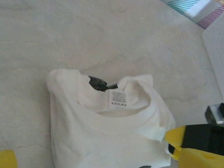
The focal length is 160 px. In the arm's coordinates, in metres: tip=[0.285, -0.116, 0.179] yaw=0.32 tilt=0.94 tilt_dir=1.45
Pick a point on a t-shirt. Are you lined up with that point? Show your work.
T-shirt: at (101, 137)
Going straight down, the gripper lands at: (38, 158)
Offset right in the image: about 0.066 m
Offset up in the image: about 0.025 m
Image right, in the arm's axes = (cos(yaw), sin(yaw)) = (cos(0.32), sin(0.32)) = (0.949, 0.315)
Image up, in the arm's axes = (-sin(yaw), cos(yaw)) = (-0.315, 0.949)
Move = offset right * image right + offset up * image up = 0.066 * (0.949, 0.315) + 0.025 * (-0.315, 0.949) = (0.055, 0.045) m
New position = tip + move = (0.285, -0.116) + (0.055, 0.045) = (0.340, -0.071) m
Length of the move = sqrt(0.055^2 + 0.045^2) = 0.071 m
Lined up (within 0.02 m)? 0.071 >= 0.02, so no
